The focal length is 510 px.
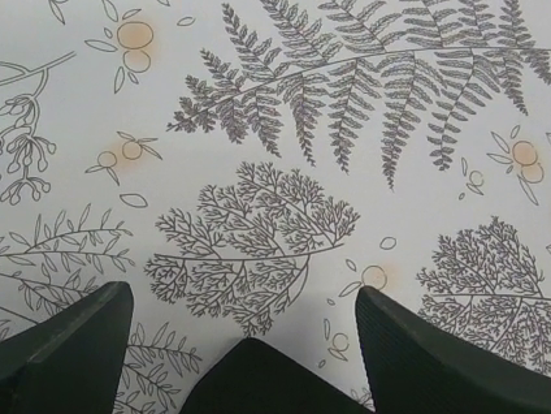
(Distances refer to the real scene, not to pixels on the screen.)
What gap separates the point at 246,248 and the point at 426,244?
0.066 metres

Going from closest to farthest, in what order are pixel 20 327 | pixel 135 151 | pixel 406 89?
pixel 20 327 < pixel 135 151 < pixel 406 89

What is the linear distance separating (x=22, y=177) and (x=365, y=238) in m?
0.119

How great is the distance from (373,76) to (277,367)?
0.114 meters

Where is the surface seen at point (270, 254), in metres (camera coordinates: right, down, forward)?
(-0.002, 0.016, 0.175)

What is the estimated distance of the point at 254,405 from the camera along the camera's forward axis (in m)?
0.160

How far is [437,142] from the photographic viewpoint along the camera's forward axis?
0.198m

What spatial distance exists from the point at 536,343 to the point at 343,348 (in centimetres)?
7.3

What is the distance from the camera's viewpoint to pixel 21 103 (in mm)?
169

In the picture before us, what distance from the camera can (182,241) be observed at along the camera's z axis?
17.0cm

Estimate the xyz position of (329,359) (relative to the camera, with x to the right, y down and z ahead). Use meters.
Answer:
(0.018, 0.052, 0.171)

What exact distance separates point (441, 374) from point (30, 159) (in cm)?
14.3

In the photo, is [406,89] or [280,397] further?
[406,89]

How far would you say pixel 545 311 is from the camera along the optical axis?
0.192 m

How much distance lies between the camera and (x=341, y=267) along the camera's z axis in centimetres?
17.9

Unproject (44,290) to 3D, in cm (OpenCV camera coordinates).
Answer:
(-7.4, 2.7, 15.7)

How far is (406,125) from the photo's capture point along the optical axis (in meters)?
0.197

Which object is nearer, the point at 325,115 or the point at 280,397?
the point at 280,397

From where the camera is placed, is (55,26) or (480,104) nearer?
(55,26)

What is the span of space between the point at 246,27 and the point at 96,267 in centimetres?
10.3

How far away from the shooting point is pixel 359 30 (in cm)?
20.2

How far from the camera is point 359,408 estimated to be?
0.167 m

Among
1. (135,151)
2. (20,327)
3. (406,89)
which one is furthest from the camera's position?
(406,89)
